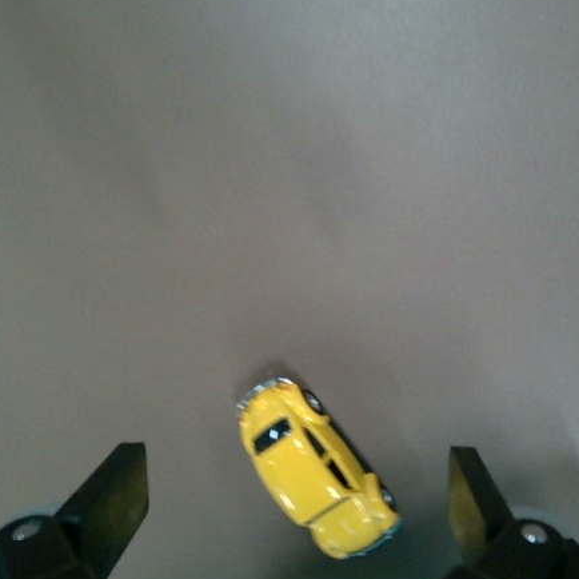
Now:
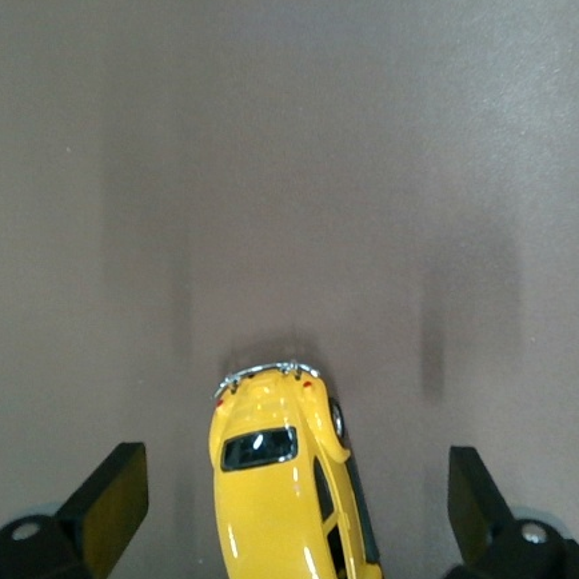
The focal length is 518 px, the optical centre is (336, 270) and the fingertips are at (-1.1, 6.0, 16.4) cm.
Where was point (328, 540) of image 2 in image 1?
[331, 469]
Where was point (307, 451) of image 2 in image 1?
[297, 426]
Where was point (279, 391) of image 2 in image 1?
[271, 399]
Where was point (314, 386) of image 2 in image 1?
[289, 388]
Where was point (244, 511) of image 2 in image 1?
[280, 476]
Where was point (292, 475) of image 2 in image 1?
[295, 444]
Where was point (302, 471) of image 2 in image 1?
[300, 439]
